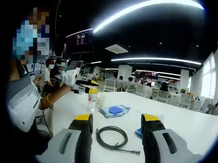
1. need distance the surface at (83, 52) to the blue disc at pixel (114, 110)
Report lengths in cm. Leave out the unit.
86.7
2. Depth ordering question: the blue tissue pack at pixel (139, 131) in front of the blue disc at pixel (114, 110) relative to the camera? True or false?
True.
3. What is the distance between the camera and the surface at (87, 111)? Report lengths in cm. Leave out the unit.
42.3
